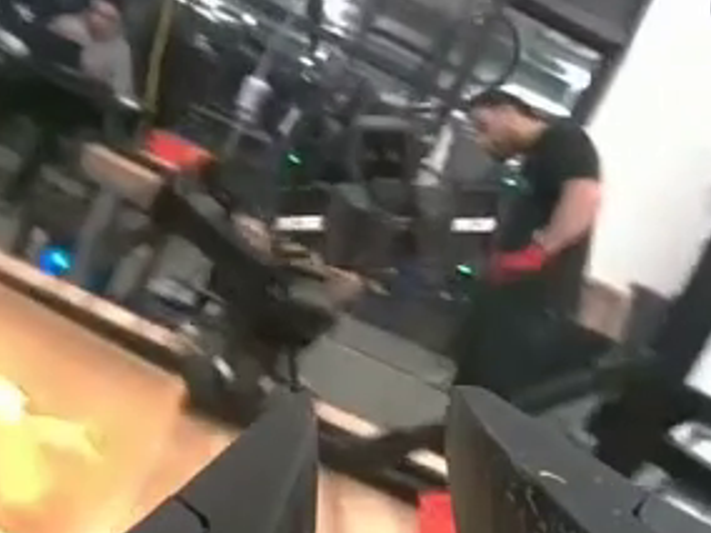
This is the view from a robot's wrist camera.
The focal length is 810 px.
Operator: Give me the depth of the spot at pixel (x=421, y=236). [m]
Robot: About 0.625 m.
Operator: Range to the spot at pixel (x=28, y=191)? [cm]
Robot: About 446.4 cm.
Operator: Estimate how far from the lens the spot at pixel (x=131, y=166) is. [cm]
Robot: About 205.8 cm.
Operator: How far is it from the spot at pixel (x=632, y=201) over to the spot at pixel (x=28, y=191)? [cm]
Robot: About 349.0 cm.
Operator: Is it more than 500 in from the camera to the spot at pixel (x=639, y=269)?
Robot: No.
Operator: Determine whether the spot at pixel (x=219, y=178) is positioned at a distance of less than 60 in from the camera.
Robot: Yes.
